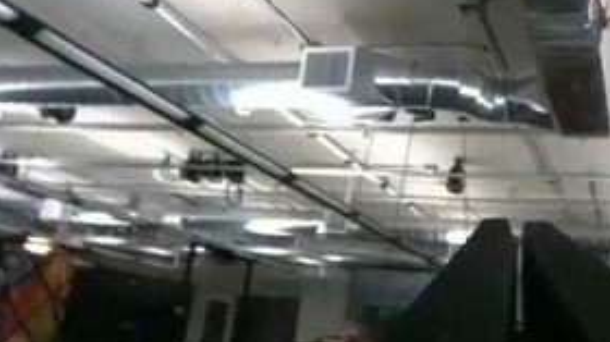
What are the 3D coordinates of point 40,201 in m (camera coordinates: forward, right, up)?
(5.287, -1.747, -0.194)

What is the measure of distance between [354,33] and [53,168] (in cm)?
267.3

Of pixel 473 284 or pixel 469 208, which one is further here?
pixel 469 208

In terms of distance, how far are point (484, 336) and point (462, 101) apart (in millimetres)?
3607

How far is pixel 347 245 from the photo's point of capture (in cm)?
507.7

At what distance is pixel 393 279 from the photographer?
4.941 meters

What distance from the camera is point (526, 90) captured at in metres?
3.535

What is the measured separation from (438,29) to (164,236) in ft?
8.715

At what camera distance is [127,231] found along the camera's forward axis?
17.130 feet

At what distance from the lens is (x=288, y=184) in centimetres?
507.1

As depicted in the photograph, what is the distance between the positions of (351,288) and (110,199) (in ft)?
5.809

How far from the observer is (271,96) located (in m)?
3.994

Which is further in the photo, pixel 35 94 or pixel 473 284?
pixel 35 94

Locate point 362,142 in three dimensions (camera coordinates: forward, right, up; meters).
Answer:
(4.903, 0.411, 0.196)

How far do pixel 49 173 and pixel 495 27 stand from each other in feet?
11.128

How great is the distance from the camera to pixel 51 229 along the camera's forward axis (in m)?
5.233

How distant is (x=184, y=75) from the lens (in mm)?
4162

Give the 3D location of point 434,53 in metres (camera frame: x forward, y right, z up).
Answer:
(3.648, 0.683, 0.619)

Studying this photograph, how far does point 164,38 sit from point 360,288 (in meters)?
2.115

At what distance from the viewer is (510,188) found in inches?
191.18
